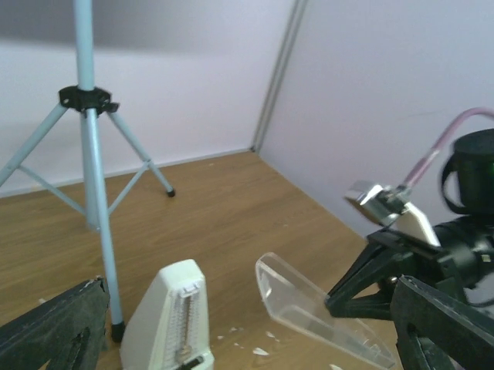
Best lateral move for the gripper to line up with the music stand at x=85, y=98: left.
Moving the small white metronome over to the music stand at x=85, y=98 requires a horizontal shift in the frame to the left.
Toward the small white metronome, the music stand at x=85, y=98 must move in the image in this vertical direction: down.
